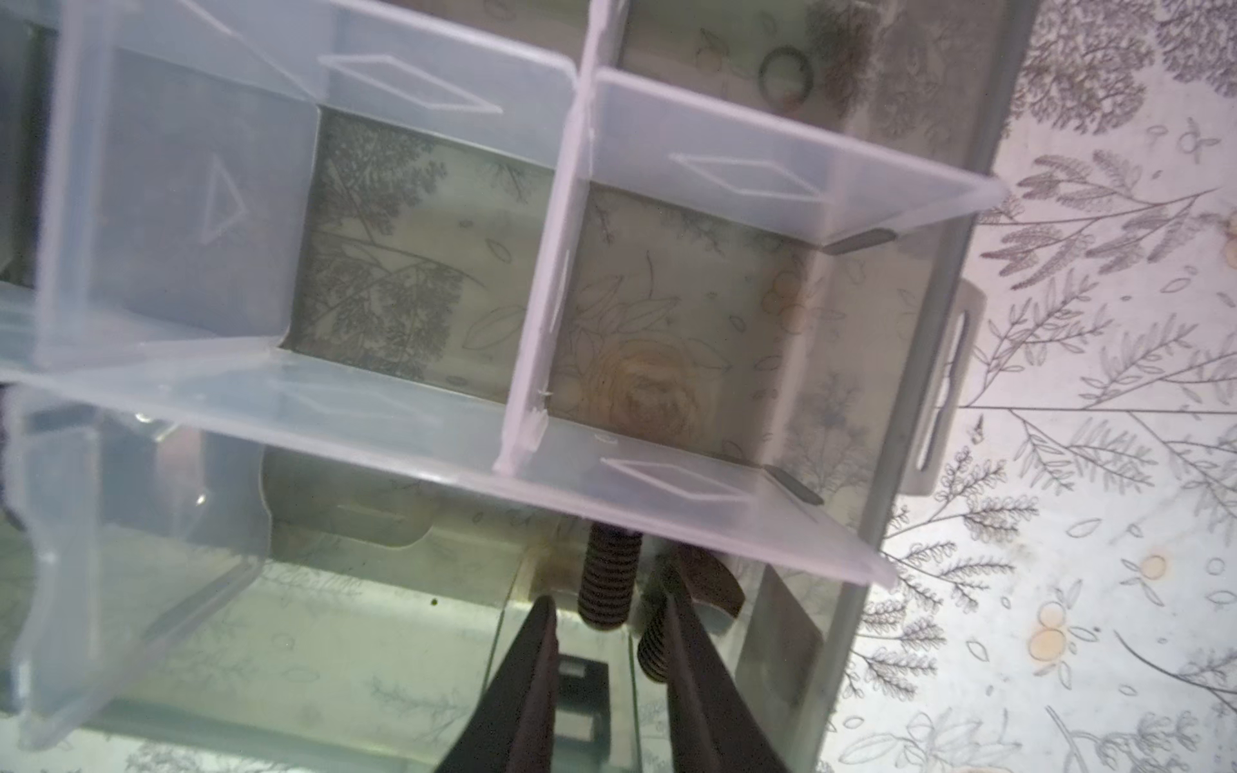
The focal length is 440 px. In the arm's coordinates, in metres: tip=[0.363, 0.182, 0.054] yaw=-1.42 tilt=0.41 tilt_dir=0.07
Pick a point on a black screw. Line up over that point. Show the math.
Black screw: pixel (603, 605)
Spot straight below the gripper: (605, 588)
Gap right in the picture ~ -0.001 m
Gap up in the picture ~ -0.005 m
Picture right, in the arm's axes = (cos(yaw), sin(yaw)) = (cos(-1.42), sin(-1.42)) = (0.150, -0.989)
Picture up, in the arm's axes = (-sin(yaw), cos(yaw)) = (0.989, 0.150)
Move = gap right * picture right + gap up * picture up = -0.001 * (0.150, -0.989) + (-0.005) * (0.989, 0.150) = (-0.005, 0.000) m
Goal = tip + move = (0.363, 0.182) + (-0.005, 0.000) = (0.358, 0.182) m
Length of the move = sqrt((-0.005)**2 + 0.000**2) = 0.005 m
Lined up before the move (within 0.02 m)? 0.005 < 0.02, so yes
